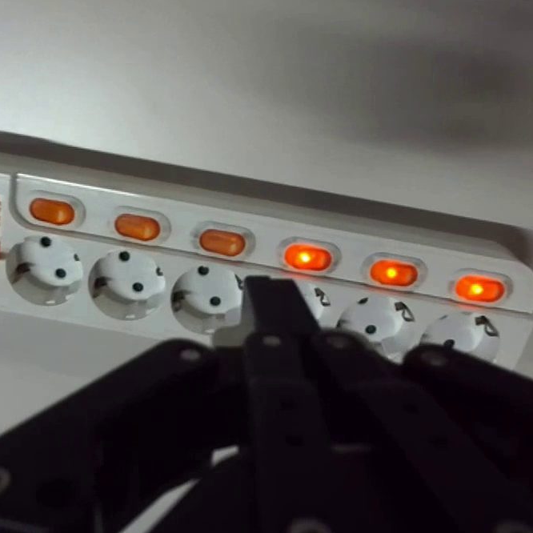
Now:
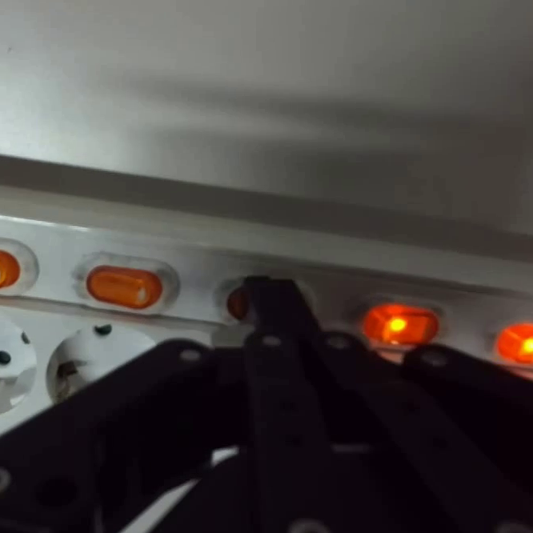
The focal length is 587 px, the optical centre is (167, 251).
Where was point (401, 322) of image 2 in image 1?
[394, 271]
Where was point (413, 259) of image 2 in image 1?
[406, 233]
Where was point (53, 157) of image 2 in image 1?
[176, 160]
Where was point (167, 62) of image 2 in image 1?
[253, 104]
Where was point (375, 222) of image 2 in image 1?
[384, 209]
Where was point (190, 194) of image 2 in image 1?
[263, 187]
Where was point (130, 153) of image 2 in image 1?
[225, 159]
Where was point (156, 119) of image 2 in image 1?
[244, 139]
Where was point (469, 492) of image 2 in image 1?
on the gripper
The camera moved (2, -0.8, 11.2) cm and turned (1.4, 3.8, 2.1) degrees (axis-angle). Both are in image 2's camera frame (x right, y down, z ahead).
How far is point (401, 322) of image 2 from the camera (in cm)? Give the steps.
In image 1: (394, 271)
Lens distortion: small
Without the rotation = (394, 271) rotated by (-1.4, -3.8, -2.1) degrees = (351, 277)
Disparity in x = 351 − 401 = -50 px
Pixels from centre = 351 − 167 = 184 px
Depth = (focal length × move right − pixels from centre × move ahead) / disparity = (587 × 2 − 184 × 11.2) / (-50) = (1174 − 2060.8) / (-50) = -886.8 / (-50) = 17.7 cm
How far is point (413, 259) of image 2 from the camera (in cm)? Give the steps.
In image 1: (406, 233)
Lens distortion: small
Without the rotation = (406, 233) rotated by (-1.4, -3.8, -2.1) degrees = (361, 240)
Disparity in x = 361 − 413 = -52 px
Pixels from centre = 361 − 167 = 194 px
Depth = (focal length × move right − pixels from centre × move ahead) / disparity = (587 × 2 − 194 × 11.2) / (-52) = (1174 − 2172.8) / (-52) = -998.8 / (-52) = 19.2 cm
